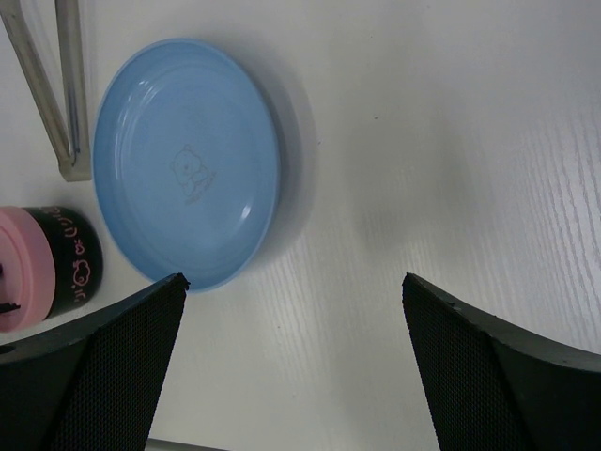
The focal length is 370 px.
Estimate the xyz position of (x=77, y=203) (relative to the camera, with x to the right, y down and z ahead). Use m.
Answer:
(-0.243, -0.028, 0.398)

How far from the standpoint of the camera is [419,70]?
22.5 centimetres

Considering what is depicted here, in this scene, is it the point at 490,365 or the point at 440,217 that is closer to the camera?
the point at 490,365

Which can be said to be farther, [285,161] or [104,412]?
[285,161]

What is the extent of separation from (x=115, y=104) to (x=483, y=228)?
310 mm

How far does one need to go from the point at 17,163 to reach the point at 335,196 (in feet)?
1.363

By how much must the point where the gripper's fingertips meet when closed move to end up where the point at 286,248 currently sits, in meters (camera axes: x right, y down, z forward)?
(-0.007, -0.005, 0.136)

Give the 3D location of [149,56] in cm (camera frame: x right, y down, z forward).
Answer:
(-12.1, -13.8, 29.4)

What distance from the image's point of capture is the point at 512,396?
0.066 m

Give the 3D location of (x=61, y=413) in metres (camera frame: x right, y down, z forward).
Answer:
(-0.051, 0.040, 0.078)

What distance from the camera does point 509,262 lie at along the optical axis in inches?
8.51

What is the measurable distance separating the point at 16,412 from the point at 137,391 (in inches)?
1.84

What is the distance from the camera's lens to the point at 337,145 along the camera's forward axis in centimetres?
25.5

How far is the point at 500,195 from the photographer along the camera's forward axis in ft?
0.701

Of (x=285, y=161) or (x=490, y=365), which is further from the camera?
(x=285, y=161)

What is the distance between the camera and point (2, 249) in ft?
1.126

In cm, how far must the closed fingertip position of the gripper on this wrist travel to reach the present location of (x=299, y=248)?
13.1

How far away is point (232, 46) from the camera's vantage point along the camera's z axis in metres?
0.283

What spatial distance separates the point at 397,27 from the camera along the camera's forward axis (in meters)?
0.227

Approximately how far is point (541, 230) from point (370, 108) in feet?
0.413

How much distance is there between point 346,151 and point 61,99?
1.077 ft

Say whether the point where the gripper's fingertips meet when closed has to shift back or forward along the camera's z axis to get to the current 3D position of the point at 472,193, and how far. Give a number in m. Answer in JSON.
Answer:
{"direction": "forward", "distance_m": 0.071}

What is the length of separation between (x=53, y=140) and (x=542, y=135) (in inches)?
16.84

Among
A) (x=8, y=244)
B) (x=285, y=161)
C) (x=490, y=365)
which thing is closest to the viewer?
(x=490, y=365)

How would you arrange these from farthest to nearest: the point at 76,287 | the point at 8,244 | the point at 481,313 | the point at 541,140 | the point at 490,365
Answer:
the point at 76,287 > the point at 8,244 > the point at 541,140 > the point at 481,313 > the point at 490,365

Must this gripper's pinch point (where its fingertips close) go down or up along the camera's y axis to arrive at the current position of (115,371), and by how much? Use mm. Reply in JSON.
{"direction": "down", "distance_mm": 18}

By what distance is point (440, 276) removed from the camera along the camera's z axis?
235 mm
